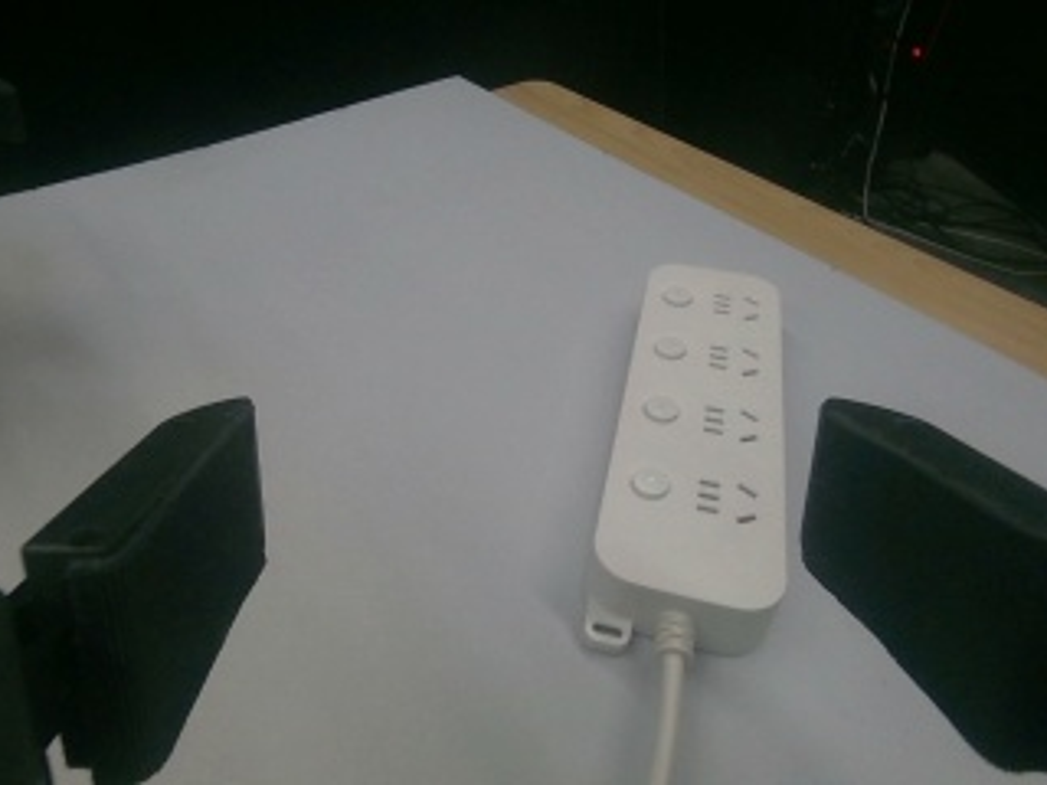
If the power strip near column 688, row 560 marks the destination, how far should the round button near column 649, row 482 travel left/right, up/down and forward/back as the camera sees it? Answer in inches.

right by 0.3 inches, down by 1.0 inches, back by 1.0 inches

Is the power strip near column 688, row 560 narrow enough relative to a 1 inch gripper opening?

no

